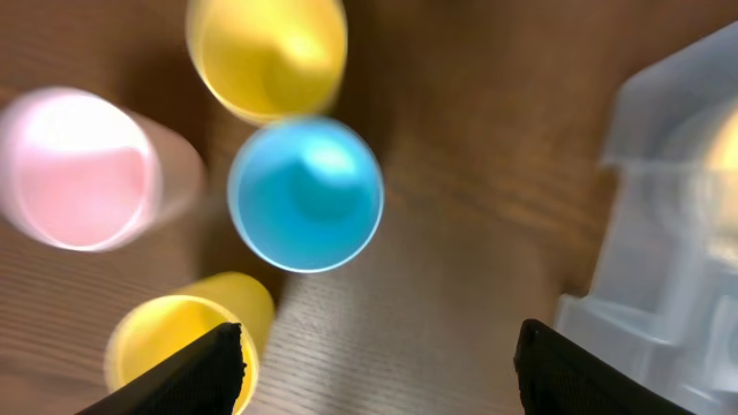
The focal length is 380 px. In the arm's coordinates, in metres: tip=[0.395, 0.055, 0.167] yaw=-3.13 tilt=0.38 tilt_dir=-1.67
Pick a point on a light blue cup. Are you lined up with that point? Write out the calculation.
Light blue cup: pixel (306, 190)
Spot straight below the gripper: (359, 235)
Error right in the image: about -0.039 m
Error up in the image: about 0.032 m
Image right, in the arm's axes = (cos(yaw), sin(yaw)) = (cos(-3.13), sin(-3.13)) = (-1.000, -0.012)
Image up, in the arm's axes = (-sin(yaw), cos(yaw)) = (0.012, -1.000)
Move = error right * image right + error up * image up = -0.039 * (-1.000, -0.012) + 0.032 * (0.012, -1.000) = (0.039, -0.032) m
Target = tip + move = (0.395, 0.055) + (0.039, -0.032) = (0.434, 0.023) m
Distance to move = sqrt(0.039^2 + (-0.032)^2) = 0.050 m
Lined up (within 0.02 m)? 0.050 >= 0.02, so no
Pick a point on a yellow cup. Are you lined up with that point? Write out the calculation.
Yellow cup: pixel (173, 318)
Spot straight below the gripper: (359, 235)
Error right in the image: about -0.115 m
Error up in the image: about -0.046 m
Image right, in the arm's axes = (cos(yaw), sin(yaw)) = (cos(-3.13), sin(-3.13)) = (-1.000, -0.012)
Image up, in the arm's axes = (-sin(yaw), cos(yaw)) = (0.012, -1.000)
Move = error right * image right + error up * image up = -0.115 * (-1.000, -0.012) + (-0.046) * (0.012, -1.000) = (0.114, 0.047) m
Target = tip + move = (0.395, 0.055) + (0.114, 0.047) = (0.509, 0.102) m
Distance to move = sqrt(0.114^2 + 0.047^2) = 0.123 m
Lined up (within 0.02 m)? 0.123 >= 0.02, so no
